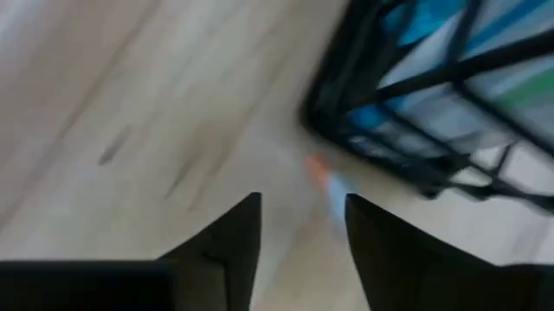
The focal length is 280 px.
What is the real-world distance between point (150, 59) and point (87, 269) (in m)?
0.094

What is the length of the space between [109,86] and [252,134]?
57mm

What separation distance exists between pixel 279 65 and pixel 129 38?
0.195ft

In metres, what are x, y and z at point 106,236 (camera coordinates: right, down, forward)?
(-0.065, 0.031, 0.106)

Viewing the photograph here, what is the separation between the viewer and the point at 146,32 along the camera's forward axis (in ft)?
0.354

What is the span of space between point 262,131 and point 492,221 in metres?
0.135

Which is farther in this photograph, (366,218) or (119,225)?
(119,225)

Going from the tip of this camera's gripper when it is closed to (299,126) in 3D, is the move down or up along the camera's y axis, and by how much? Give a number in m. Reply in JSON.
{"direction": "up", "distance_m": 0.032}

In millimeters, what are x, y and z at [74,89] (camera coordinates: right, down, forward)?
(-75, -25, 103)

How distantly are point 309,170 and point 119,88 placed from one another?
0.083 metres

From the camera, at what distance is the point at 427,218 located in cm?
14.1

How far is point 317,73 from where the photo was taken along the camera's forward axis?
0.125 metres

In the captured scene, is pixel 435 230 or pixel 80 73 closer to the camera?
pixel 80 73

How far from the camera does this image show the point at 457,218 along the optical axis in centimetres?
14.6

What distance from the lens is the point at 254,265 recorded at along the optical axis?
8.7 centimetres

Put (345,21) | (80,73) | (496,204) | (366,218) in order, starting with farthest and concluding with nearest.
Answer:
(496,204)
(345,21)
(80,73)
(366,218)

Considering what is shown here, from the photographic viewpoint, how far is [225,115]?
11.6 cm

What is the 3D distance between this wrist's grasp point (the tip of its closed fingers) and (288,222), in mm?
19

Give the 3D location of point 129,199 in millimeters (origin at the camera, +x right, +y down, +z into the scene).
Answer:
(-57, 16, 108)

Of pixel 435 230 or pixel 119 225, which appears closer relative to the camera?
pixel 119 225

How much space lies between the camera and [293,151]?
0.123 m

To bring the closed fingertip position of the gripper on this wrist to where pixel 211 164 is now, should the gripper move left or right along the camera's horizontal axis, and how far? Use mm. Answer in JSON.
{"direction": "left", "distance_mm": 37}

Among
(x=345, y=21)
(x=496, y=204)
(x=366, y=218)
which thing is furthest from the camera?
(x=496, y=204)

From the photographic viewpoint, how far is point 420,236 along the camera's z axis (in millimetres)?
69

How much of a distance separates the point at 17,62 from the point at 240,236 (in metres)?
0.102

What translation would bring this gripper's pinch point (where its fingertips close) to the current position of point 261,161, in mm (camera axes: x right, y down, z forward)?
(-17, -17, 11)

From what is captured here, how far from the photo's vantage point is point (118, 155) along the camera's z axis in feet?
0.350
